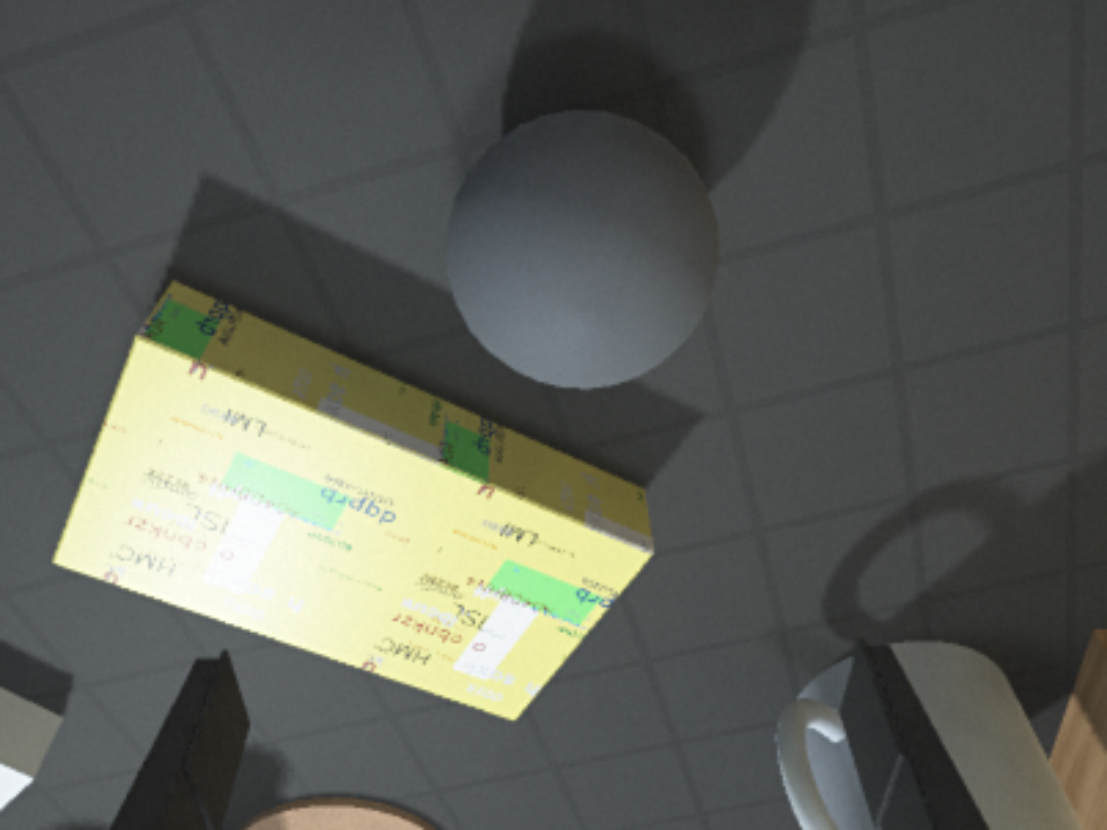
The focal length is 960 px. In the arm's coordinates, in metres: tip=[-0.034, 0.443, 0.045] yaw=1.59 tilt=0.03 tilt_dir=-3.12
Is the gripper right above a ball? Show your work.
Ball: pixel (583, 248)
Where the gripper would land: (540, 308)
Gap right in the picture ≈ 0.009 m
Gap up in the picture ≈ 0.013 m
Picture right, in the arm's axes = (cos(yaw), sin(yaw)) = (cos(1.59), sin(1.59)) = (-0.019, 1.000)
Picture up, in the arm's axes = (-sin(yaw), cos(yaw)) = (-1.000, -0.019)
Move = gap right × picture right + gap up × picture up = 0.009 × (-0.019, 1.000) + 0.013 × (-1.000, -0.019) = (-0.013, 0.009) m
Target = tip + move = (-0.034, 0.443) + (-0.013, 0.009) = (-0.047, 0.452) m
Distance to move = √((-0.013)² + 0.009²) = 0.016 m
Lined up (within 0.02 m)? 0.016 < 0.02, so yes
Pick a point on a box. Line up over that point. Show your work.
Box: pixel (347, 509)
Where the gripper would land: (540, 308)
Gap right in the picture ≈ -0.058 m
Gap up in the picture ≈ -0.084 m
Picture right, in the arm's axes = (cos(yaw), sin(yaw)) = (cos(1.59), sin(1.59)) = (-0.019, 1.000)
Picture up, in the arm's axes = (-sin(yaw), cos(yaw)) = (-1.000, -0.019)
Move = gap right × picture right + gap up × picture up = -0.058 × (-0.019, 1.000) + (-0.084) × (-1.000, -0.019) = (0.085, -0.056) m
Target = tip + move = (-0.034, 0.443) + (0.085, -0.056) = (0.051, 0.387) m
Distance to move = √(0.085² + (-0.056)²) = 0.102 m
Lined up before the move (within 0.02 m)? 0.102 ≥ 0.02, so no
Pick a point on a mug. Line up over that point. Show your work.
Mug: pixel (1003, 798)
Where the gripper would land: (540, 308)
Gap right in the picture ≈ 0.148 m
Gap up in the picture ≈ -0.182 m
Picture right, in the arm's axes = (cos(yaw), sin(yaw)) = (cos(1.59), sin(1.59)) = (-0.019, 1.000)
Picture up, in the arm's axes = (-sin(yaw), cos(yaw)) = (-1.000, -0.019)
Move = gap right × picture right + gap up × picture up = 0.148 × (-0.019, 1.000) + (-0.182) × (-1.000, -0.019) = (0.179, 0.151) m
Target = tip + move = (-0.034, 0.443) + (0.179, 0.151) = (0.145, 0.594) m
Distance to move = √(0.179² + 0.151²) = 0.234 m
Lined up before the move (within 0.02 m)? 0.234 ≥ 0.02, so no
